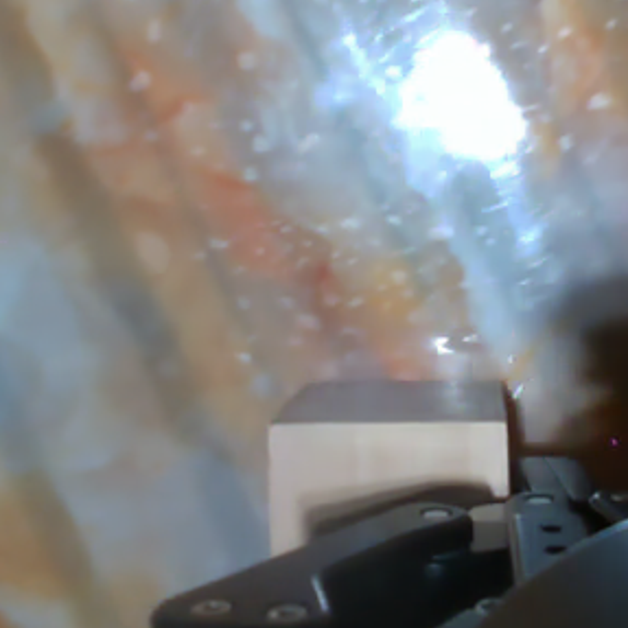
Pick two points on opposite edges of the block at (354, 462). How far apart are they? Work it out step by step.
True size ≈ 4.6 cm
Edges: (270, 470), (508, 449)
Size in pixels = sqrt((508 - 270)^2 + (470 - 449)^2) = 239 px
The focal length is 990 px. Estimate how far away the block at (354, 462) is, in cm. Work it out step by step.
Distance from the camera = focal length * true size / size in pixels = 990 * 4.6 / 239 = 19.1 cm
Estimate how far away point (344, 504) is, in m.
0.189
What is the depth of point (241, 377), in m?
0.249
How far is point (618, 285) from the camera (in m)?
0.237
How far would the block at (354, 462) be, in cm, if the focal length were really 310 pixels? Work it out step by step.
Distance from the camera = focal length * true size / size in pixels = 310 * 4.6 / 239 = 6.0 cm
